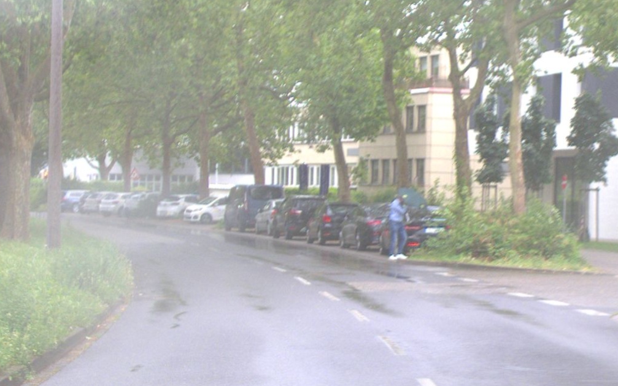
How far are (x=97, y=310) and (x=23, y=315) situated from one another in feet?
15.9

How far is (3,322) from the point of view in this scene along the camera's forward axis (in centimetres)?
1832

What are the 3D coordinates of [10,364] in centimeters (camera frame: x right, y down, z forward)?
(-236, 136, 1669)

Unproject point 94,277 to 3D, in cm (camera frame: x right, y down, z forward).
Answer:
(-300, 117, 2944)

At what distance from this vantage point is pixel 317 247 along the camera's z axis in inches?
2983

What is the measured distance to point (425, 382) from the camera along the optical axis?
17556 millimetres

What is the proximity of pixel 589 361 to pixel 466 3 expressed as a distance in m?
40.4

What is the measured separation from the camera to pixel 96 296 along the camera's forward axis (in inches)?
987

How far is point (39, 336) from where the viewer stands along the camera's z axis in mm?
18496

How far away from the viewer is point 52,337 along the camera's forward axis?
19088 millimetres

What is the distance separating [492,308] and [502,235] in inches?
835

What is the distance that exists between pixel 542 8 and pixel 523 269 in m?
12.9

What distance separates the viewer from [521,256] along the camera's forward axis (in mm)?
48131

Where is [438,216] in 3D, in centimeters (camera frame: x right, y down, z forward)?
(343, 61, 5582)

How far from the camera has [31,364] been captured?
1773cm

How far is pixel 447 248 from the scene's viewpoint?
51.5 m

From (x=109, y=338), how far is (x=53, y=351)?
4.35 m
